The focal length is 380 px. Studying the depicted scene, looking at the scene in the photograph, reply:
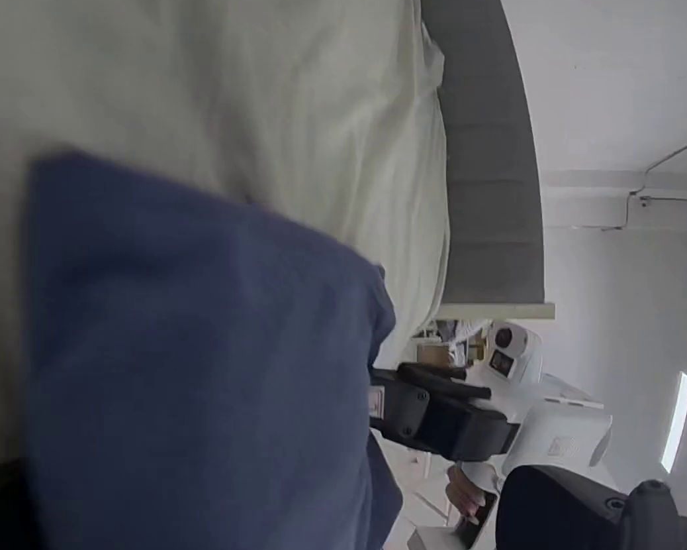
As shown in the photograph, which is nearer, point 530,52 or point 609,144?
point 530,52

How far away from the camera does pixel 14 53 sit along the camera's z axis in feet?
0.161

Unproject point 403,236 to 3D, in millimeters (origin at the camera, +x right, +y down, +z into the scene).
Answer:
(88, -55, 543)

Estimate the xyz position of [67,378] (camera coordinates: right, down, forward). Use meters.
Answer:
(-0.045, 0.017, 0.049)

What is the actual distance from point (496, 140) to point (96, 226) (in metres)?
1.057

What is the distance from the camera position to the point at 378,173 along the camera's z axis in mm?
349

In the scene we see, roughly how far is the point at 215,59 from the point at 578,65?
241.2 cm

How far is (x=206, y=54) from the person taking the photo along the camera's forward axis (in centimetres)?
11.3

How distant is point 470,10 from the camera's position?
0.938 metres

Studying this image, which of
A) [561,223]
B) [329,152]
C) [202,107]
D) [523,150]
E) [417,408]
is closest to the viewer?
[202,107]

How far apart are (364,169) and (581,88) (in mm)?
2554

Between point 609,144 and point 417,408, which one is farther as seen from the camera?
point 609,144

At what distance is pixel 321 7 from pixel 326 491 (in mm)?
285

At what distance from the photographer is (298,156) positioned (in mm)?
193

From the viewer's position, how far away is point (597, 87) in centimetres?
192.6

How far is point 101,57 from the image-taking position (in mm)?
72

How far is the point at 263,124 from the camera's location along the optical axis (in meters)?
0.155

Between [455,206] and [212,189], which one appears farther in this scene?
[455,206]

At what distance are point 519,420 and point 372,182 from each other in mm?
228

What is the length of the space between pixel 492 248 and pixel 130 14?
98.2cm

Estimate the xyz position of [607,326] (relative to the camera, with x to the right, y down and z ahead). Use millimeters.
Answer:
(2772, 495, 3301)

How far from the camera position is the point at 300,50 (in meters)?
0.193

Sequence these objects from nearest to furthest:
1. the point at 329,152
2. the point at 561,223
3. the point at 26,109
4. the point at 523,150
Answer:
the point at 26,109 → the point at 329,152 → the point at 523,150 → the point at 561,223
